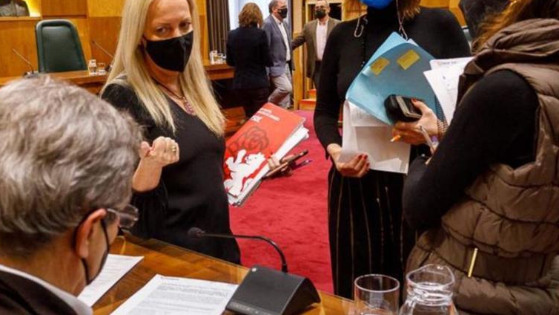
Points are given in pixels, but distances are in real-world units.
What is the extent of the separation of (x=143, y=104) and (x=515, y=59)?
35.5 inches

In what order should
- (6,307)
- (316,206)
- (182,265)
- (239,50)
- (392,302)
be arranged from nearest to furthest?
(6,307), (392,302), (182,265), (316,206), (239,50)

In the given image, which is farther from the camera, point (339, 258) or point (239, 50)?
point (239, 50)

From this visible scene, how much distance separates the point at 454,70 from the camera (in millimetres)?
1562

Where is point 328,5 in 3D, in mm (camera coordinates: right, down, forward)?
(573, -1815, 7441)

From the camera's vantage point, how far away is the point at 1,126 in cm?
73

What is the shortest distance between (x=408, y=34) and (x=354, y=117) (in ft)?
0.97

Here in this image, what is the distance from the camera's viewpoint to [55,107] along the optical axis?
74 cm

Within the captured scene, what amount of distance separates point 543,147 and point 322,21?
19.6 feet

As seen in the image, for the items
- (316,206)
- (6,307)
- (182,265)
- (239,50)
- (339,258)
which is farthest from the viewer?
(239,50)

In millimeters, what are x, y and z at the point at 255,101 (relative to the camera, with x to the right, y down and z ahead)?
(-246, -561, 6174)

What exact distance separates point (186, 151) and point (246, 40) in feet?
14.0

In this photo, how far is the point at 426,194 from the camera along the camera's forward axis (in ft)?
4.02

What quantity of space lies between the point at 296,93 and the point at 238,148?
25.7ft

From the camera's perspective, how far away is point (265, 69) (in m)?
6.02

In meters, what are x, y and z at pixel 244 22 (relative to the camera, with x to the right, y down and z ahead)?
(-0.34, -1.30, 5.95)

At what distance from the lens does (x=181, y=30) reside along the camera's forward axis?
1.69 meters

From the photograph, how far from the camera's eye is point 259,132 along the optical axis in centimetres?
179

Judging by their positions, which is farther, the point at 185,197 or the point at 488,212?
the point at 185,197

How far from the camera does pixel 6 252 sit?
0.74 meters

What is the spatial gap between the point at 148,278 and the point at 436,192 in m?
0.65

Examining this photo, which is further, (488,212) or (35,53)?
(35,53)

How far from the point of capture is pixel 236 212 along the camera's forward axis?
432 cm
